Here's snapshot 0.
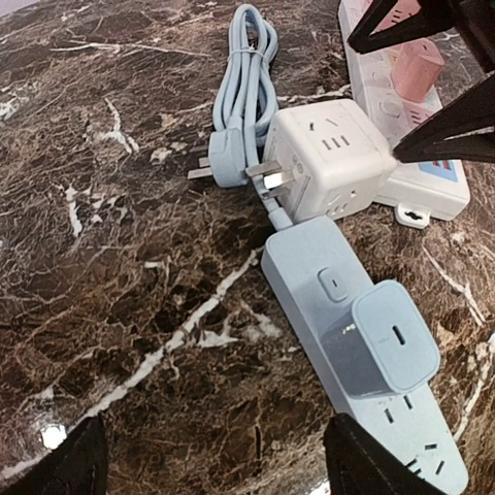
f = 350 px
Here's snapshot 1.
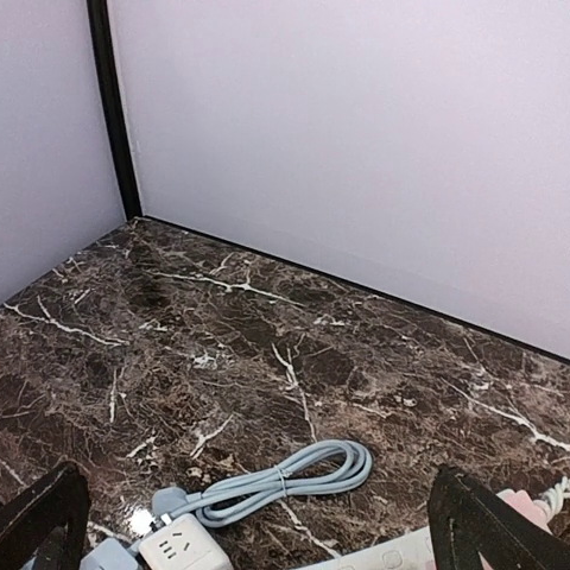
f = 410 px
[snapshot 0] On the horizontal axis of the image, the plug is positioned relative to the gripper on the right.
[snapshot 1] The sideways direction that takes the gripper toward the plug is left.
